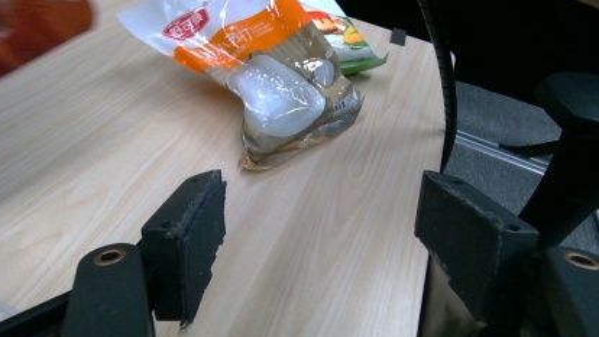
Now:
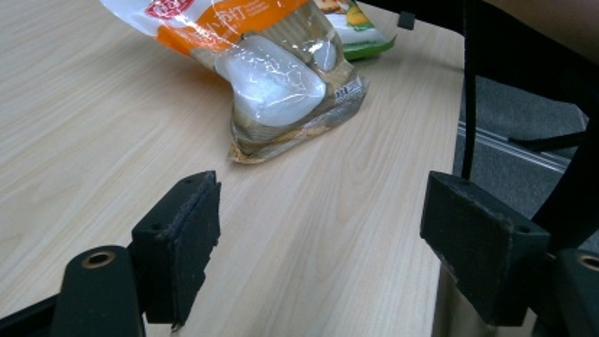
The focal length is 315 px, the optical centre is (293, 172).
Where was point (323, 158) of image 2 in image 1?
[323, 165]
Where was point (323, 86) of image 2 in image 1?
[323, 100]
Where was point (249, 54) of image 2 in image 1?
[256, 71]
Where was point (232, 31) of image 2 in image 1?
[241, 50]
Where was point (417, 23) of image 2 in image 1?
[408, 39]
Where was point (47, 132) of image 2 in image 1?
[75, 142]
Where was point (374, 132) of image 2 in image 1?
[368, 141]
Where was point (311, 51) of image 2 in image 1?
[312, 68]
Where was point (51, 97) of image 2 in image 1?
[76, 110]
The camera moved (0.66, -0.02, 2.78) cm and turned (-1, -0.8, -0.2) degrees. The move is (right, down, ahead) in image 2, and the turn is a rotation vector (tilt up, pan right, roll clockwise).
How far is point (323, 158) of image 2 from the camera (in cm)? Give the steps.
Match in image 1: (323, 165)
Lens distortion: small
Corrected for the turn = (323, 165) rotated by (1, 0.8, 0.2) degrees = (327, 160)
Shift in x = 327 - 323 = 4 px, too small to triangulate
Depth ≈ 24.8 cm
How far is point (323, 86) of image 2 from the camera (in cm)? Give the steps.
Match in image 1: (323, 100)
Lens distortion: small
Corrected for the turn = (323, 100) rotated by (1, 0.8, 0.2) degrees = (328, 94)
Shift in y = 94 - 86 = 8 px, too small to triangulate
Depth ≈ 25.2 cm
